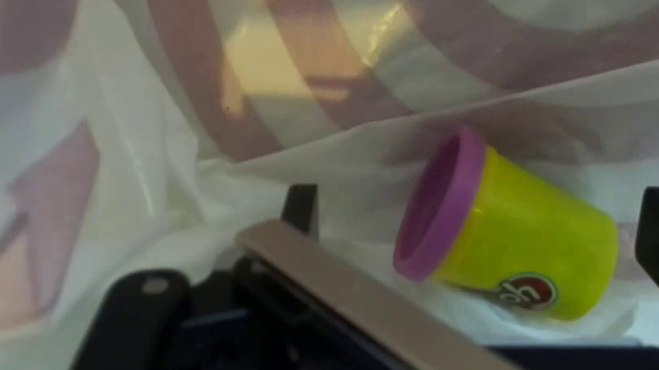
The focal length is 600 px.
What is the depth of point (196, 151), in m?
0.225
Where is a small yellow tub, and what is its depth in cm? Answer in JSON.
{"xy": [532, 235], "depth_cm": 17.8}
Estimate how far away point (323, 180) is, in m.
0.221
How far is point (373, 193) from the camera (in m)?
0.218
